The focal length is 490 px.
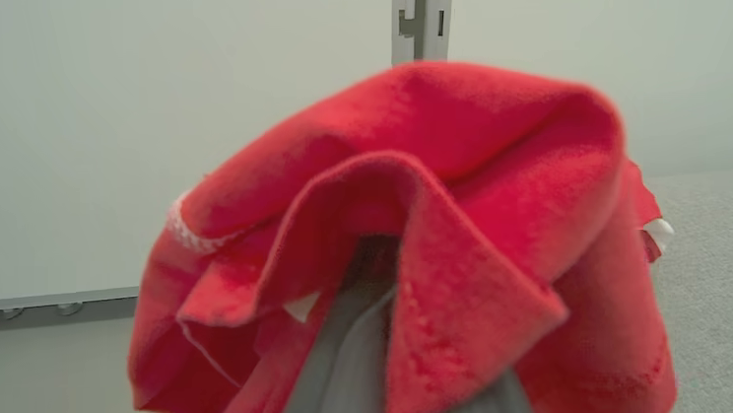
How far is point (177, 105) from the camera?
678 millimetres

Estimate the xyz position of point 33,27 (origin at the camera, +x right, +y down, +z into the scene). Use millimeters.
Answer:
(-418, -225, 602)

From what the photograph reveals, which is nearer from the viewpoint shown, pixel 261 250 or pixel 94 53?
pixel 261 250

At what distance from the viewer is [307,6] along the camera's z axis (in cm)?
63.8

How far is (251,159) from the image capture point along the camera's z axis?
0.312 feet

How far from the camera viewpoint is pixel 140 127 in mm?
687

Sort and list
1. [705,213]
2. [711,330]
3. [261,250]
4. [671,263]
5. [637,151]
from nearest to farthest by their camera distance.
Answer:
[261,250]
[711,330]
[671,263]
[705,213]
[637,151]

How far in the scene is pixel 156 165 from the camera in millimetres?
718

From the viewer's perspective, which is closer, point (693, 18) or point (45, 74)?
point (45, 74)

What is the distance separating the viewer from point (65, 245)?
2.494ft

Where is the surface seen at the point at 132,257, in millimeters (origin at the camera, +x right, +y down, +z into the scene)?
(-368, 80, 786)

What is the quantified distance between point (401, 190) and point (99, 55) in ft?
2.241

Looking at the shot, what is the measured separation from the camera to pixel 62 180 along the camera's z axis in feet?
2.323

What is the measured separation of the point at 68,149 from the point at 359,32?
43.9cm

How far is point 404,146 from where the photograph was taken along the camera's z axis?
8.3 centimetres

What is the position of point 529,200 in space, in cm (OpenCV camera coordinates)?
(2.5, -0.1, 7.4)

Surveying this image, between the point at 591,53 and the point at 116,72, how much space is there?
27.28 inches

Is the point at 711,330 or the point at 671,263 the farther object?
the point at 671,263

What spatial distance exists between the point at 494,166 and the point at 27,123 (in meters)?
0.762

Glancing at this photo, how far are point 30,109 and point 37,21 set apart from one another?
122 millimetres

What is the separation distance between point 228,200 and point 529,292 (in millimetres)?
61

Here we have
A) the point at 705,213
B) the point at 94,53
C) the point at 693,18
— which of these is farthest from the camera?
the point at 693,18

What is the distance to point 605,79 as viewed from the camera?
748mm
